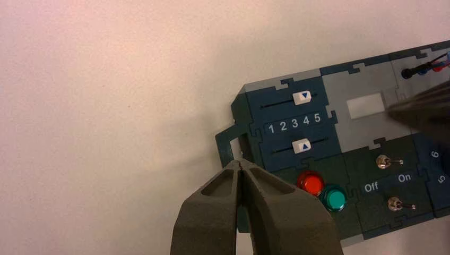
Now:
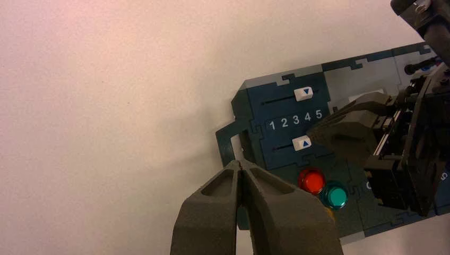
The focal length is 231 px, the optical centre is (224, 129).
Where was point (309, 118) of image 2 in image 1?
[307, 122]
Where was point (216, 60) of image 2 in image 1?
[216, 64]
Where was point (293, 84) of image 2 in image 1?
[291, 88]
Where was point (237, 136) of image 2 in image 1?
[237, 139]
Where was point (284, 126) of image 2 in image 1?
[283, 129]
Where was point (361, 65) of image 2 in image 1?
[358, 69]
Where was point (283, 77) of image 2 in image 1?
[282, 82]
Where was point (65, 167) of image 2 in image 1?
[65, 170]
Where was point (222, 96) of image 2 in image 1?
[221, 100]
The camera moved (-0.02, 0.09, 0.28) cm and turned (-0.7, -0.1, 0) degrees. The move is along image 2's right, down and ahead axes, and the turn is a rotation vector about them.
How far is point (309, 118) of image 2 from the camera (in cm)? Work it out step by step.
Match in image 1: (307, 122)
Lens distortion: small
Corrected for the turn = (307, 122) rotated by (0.7, 0.1, 0) degrees = (307, 119)
Shift in x = 307 - 309 = -2 px, too small to triangulate
Estimated depth ≈ 27.7 cm
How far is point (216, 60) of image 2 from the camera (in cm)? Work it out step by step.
Match in image 1: (216, 64)
Lens distortion: small
Corrected for the turn = (216, 64) rotated by (0.7, 0.1, 0) degrees = (216, 61)
Shift in y = 61 - 60 = 1 px, too small to triangulate
Estimated depth ≈ 35.8 cm
